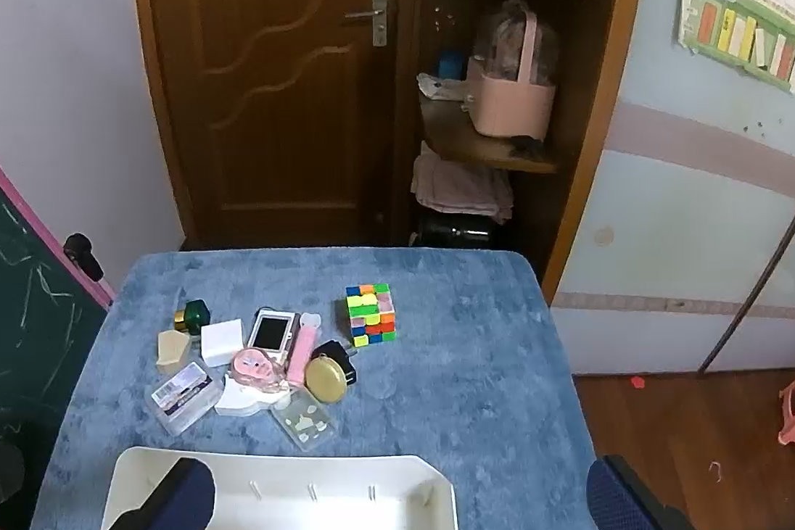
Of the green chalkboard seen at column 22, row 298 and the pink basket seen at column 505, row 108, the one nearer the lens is the green chalkboard.
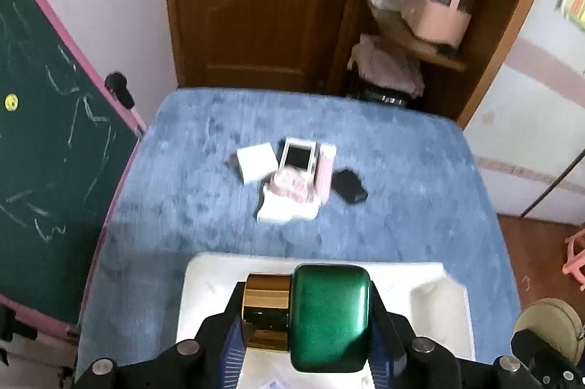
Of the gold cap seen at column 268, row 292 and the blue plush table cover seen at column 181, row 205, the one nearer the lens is the gold cap.
